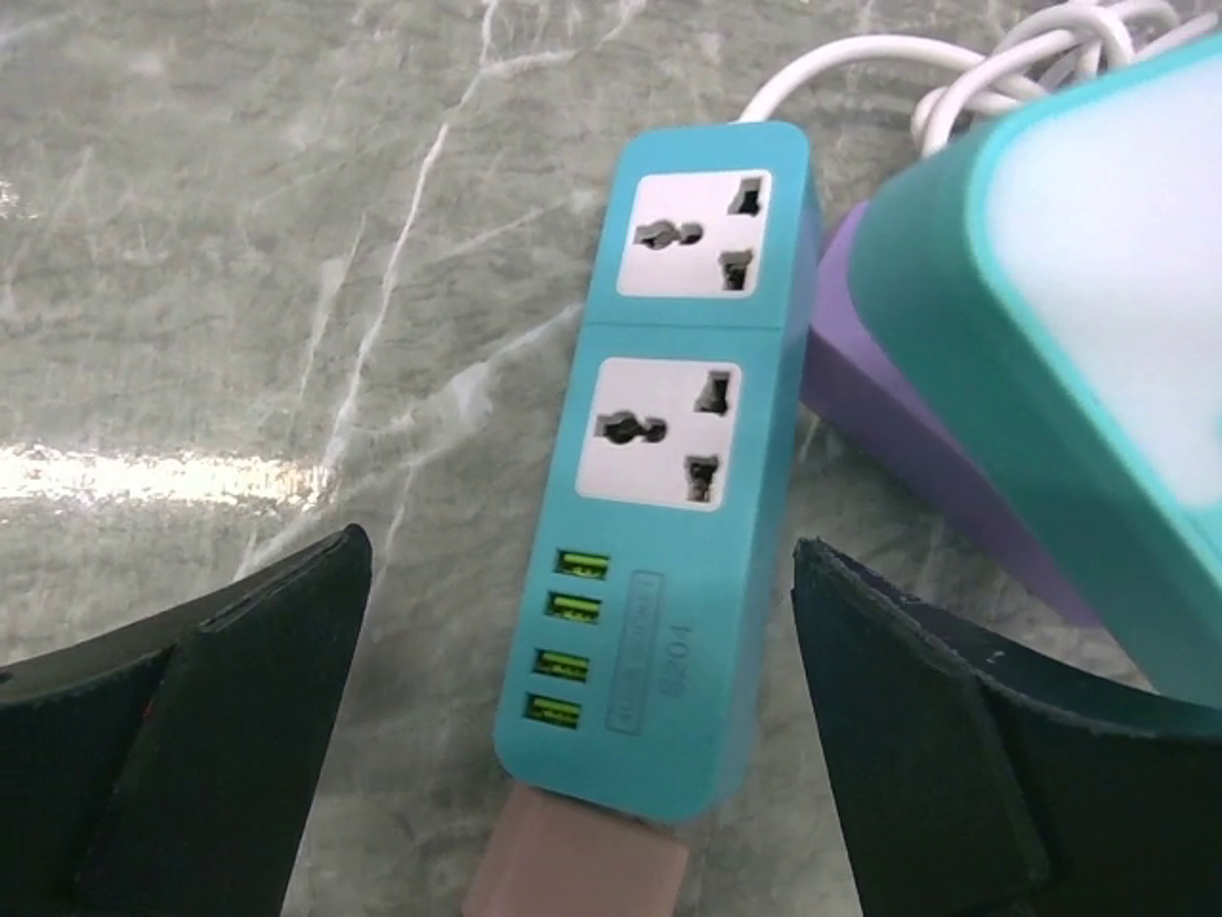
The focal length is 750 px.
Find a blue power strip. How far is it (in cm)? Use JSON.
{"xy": [625, 715], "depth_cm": 15.3}
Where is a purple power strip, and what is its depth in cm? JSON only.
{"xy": [854, 386], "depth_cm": 20.3}
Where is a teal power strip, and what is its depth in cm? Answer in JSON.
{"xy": [1037, 276], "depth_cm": 8.4}
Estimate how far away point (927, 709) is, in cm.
8.7
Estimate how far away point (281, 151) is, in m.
0.186
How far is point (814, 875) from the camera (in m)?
0.202
